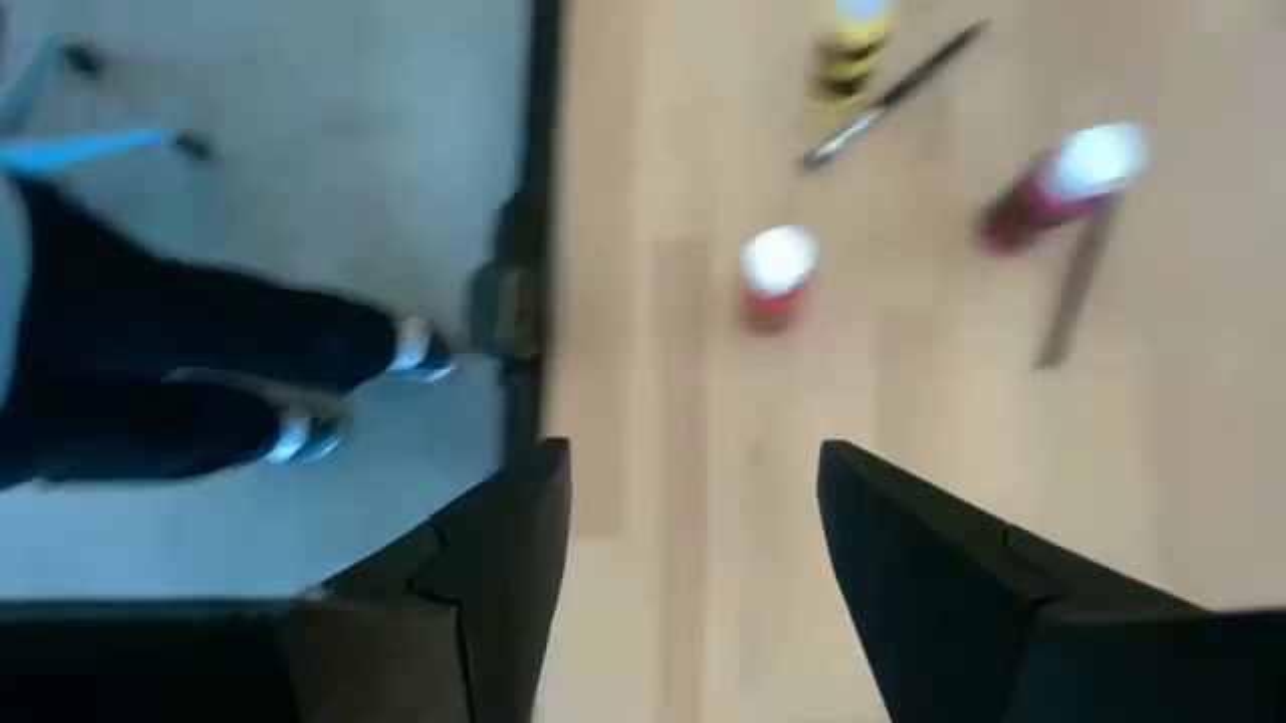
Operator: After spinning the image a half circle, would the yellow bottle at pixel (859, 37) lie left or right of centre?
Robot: left
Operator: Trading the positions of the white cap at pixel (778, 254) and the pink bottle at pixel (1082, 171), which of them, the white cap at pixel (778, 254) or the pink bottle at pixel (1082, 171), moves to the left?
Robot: the pink bottle
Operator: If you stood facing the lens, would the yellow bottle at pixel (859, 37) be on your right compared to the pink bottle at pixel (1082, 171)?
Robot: yes
